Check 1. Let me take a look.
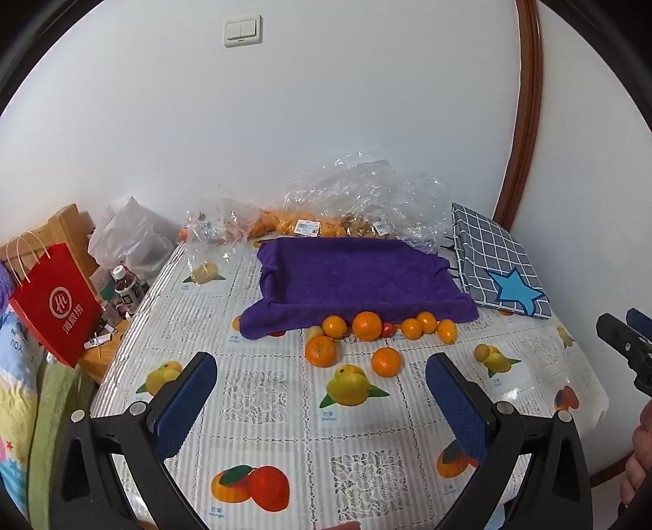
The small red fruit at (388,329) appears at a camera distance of 35.4 centimetres.
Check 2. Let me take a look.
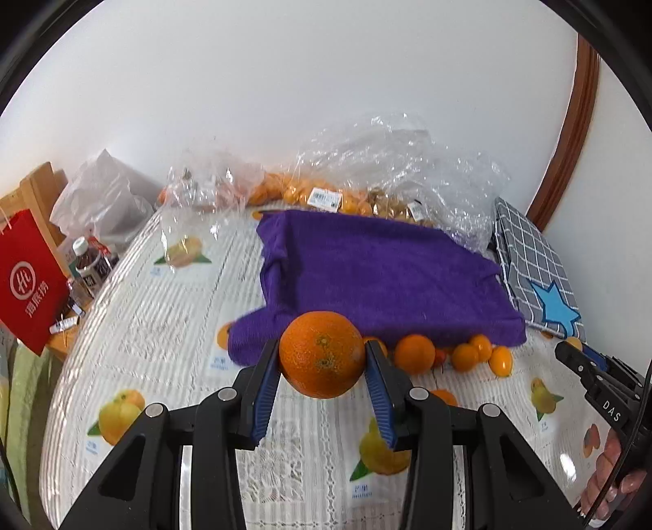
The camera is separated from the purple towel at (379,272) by 34.0 centimetres.
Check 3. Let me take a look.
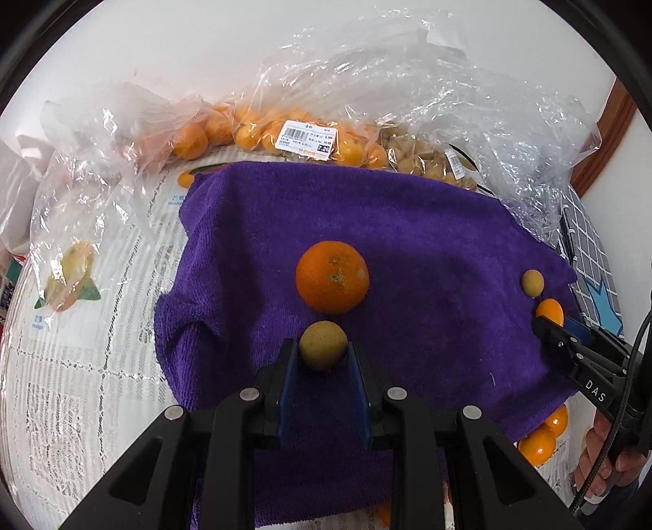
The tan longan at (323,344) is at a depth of 11.8 centimetres.
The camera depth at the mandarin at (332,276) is 12.8 centimetres.
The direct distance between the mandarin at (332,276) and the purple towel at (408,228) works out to 11.0 centimetres.
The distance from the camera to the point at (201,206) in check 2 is 33.6 centimetres.
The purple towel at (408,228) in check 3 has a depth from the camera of 20.2 centimetres.
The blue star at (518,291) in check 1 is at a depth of 42.4 centimetres.
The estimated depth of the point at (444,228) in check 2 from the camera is 39.6 centimetres.
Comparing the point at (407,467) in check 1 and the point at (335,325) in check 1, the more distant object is the point at (335,325) in check 1.
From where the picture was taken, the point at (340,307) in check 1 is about 35.7 centimetres away.
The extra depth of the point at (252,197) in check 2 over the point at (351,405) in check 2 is 20.6 centimetres.
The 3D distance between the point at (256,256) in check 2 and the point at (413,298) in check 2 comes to 21.8 centimetres.
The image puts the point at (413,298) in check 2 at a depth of 31.4 centimetres.
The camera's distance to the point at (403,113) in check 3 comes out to 23.4 centimetres.
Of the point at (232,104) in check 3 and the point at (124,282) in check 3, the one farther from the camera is the point at (232,104) in check 3.
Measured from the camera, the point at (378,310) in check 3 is 15.4 centimetres away.
